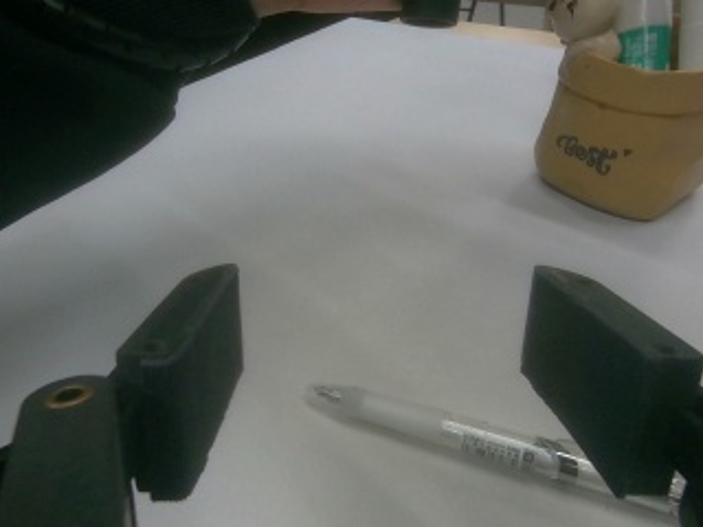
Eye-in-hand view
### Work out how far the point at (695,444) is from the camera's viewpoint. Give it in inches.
2.6 in

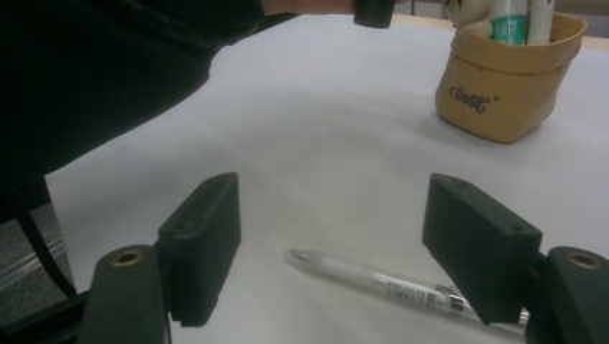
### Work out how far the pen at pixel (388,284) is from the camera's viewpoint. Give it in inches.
6.4 in

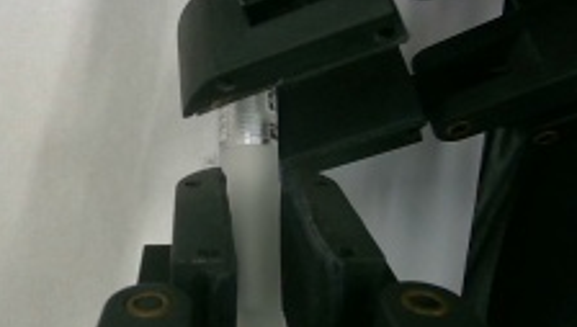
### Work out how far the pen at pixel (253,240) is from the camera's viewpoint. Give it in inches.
3.4 in

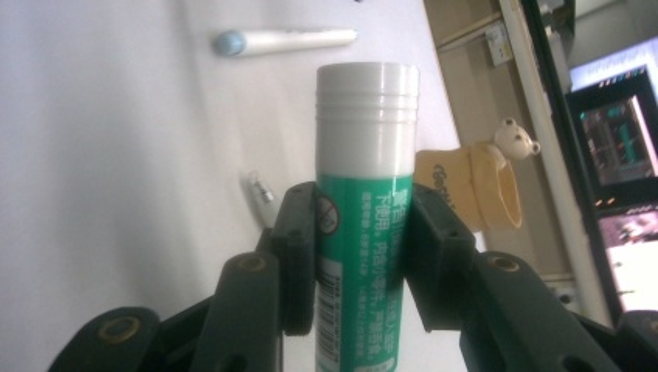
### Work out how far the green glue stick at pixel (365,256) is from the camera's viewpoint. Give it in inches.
3.1 in

